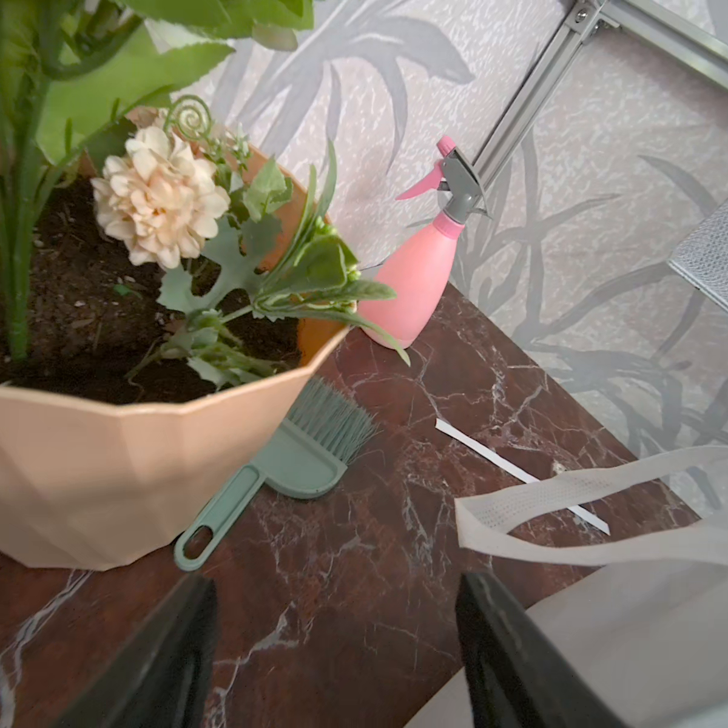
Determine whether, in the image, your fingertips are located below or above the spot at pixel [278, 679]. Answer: above
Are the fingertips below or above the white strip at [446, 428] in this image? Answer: below
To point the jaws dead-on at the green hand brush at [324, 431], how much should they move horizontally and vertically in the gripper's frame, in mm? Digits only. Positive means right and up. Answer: -11, -124
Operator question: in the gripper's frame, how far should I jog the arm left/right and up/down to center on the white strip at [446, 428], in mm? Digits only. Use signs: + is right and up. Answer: 120, -175
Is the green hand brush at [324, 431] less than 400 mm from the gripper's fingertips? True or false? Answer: true
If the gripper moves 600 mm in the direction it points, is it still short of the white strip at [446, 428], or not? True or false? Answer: false
